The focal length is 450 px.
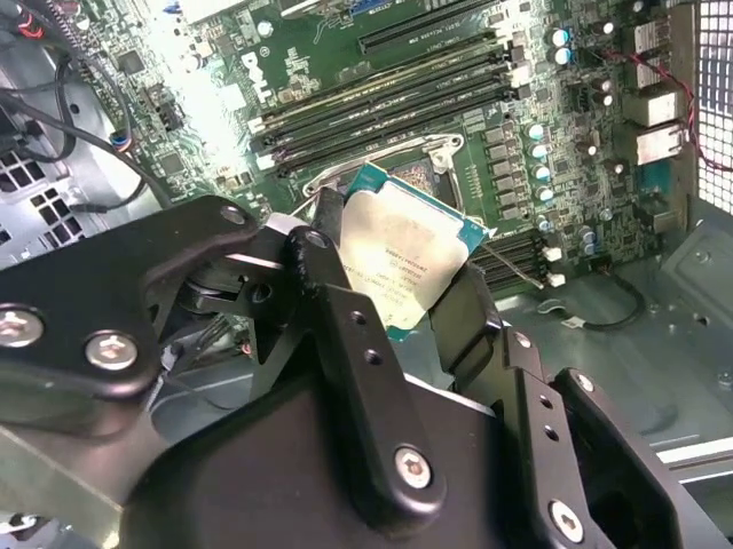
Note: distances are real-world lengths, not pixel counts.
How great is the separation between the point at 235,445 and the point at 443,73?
24.4 cm

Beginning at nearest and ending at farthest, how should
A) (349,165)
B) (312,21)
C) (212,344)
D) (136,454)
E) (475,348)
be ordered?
(136,454) → (475,348) → (312,21) → (349,165) → (212,344)

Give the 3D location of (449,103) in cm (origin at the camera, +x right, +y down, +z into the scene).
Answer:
(4.9, -9.8, 26.3)

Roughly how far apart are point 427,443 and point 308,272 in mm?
45

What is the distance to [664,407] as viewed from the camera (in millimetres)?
211

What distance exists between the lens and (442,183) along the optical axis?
286mm

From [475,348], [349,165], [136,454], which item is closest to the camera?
[136,454]

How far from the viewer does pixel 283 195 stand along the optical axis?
291 mm

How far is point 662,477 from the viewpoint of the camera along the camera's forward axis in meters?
0.090

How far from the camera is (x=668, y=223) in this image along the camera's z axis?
0.272 metres

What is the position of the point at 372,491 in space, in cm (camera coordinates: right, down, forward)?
(0.1, 2.8, 5.8)

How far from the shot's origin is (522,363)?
0.359 feet

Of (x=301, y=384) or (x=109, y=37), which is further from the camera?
(x=109, y=37)

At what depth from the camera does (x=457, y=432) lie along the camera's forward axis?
0.083 meters

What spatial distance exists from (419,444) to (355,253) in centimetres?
8.5

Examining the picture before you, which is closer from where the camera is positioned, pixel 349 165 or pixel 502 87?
pixel 502 87

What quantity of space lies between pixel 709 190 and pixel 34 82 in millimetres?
386

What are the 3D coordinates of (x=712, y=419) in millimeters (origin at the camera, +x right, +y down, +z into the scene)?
(152, 64, 195)

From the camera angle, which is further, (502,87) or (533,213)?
(533,213)

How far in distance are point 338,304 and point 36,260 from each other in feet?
0.161

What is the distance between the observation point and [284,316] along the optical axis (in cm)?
10.9

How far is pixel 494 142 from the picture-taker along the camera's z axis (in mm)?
272

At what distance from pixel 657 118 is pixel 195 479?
0.911ft
